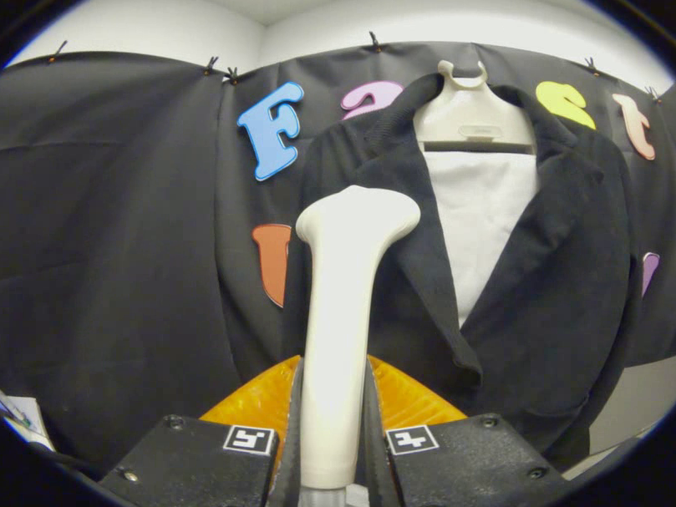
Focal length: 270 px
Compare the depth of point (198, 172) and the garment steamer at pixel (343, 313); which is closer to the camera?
garment steamer at pixel (343, 313)
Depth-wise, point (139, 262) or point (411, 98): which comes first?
point (411, 98)
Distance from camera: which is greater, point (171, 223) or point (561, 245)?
point (171, 223)
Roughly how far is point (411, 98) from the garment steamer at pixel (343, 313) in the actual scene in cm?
27.6
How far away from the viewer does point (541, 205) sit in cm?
17.9
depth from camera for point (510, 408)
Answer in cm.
18.8
